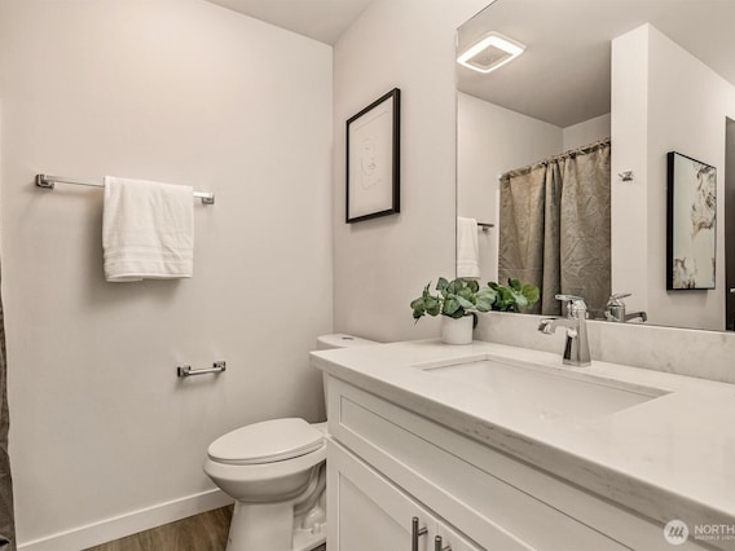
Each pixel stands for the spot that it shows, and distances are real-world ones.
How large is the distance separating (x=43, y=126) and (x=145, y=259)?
590 mm

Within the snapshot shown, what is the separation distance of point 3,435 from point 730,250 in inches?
77.8

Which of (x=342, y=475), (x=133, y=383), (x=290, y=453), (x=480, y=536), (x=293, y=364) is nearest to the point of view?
(x=480, y=536)

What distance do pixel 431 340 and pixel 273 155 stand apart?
1.19 m

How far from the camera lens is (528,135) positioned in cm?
122

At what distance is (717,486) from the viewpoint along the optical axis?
0.40 m

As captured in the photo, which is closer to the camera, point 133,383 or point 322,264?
point 133,383

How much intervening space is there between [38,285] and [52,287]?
0.04 meters

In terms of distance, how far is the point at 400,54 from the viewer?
1.66 meters

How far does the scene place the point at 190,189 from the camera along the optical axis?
167cm

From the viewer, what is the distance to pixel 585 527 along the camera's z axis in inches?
19.4

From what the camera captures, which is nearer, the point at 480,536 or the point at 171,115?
the point at 480,536

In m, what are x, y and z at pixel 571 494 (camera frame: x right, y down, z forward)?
(0.25, 0.27, 0.50)

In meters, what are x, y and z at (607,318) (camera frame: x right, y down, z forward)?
(0.59, 0.11, 1.01)

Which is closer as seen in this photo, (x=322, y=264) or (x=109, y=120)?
(x=109, y=120)

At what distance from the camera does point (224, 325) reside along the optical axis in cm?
183

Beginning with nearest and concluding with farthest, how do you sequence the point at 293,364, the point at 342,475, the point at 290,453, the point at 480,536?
1. the point at 480,536
2. the point at 342,475
3. the point at 290,453
4. the point at 293,364

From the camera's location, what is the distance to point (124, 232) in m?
1.52

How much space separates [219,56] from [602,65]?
1.56 m

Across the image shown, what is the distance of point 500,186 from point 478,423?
0.90 metres

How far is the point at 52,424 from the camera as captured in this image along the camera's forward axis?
1498 millimetres

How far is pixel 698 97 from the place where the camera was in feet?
2.83

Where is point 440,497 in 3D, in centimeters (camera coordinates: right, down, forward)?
(13, 38, 70)
